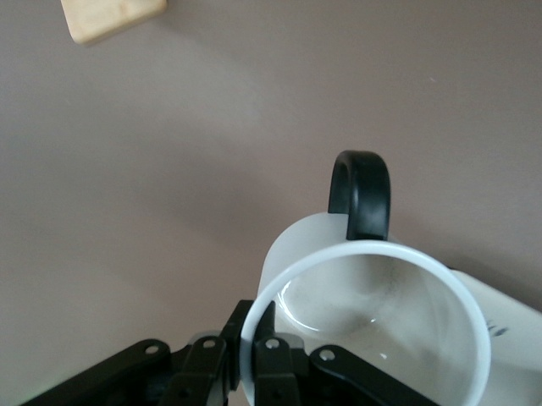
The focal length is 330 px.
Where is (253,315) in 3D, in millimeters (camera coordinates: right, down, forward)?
(-8, 42, 125)

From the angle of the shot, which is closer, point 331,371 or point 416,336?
point 331,371

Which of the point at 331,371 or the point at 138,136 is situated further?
the point at 138,136

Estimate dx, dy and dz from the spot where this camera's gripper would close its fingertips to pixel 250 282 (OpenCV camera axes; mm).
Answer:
(-24, 48, 310)

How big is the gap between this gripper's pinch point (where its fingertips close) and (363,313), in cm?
7.2

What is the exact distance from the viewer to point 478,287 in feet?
1.325

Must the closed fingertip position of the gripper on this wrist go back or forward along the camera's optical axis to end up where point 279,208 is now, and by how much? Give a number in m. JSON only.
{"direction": "forward", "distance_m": 0.291}

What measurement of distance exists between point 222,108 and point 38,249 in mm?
403

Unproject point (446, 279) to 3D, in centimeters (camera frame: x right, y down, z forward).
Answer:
(6.2, 2.6, 11.8)

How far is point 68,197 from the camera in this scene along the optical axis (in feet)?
1.744

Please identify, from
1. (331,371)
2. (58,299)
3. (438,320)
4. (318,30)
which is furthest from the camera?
(58,299)

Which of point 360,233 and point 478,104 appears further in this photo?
point 478,104

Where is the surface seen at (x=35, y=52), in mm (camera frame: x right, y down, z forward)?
(-379, -245, 519)

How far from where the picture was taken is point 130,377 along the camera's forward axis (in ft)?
0.327

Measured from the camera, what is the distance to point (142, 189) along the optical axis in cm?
50.0

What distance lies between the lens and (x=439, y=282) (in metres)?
0.136

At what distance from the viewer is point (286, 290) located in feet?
0.676

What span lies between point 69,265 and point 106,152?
0.202 m

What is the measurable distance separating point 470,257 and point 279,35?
377mm

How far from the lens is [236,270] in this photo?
1.569 feet

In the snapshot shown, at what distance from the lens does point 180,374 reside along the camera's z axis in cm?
9.5

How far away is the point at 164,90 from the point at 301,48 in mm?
204

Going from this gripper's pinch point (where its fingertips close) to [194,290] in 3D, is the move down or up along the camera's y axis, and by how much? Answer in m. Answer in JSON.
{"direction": "down", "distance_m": 0.065}

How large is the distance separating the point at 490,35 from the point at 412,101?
4.31 inches

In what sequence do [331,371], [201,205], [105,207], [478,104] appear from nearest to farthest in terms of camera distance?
[331,371], [478,104], [201,205], [105,207]

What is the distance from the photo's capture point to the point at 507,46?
376 millimetres

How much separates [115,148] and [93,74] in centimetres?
11.8
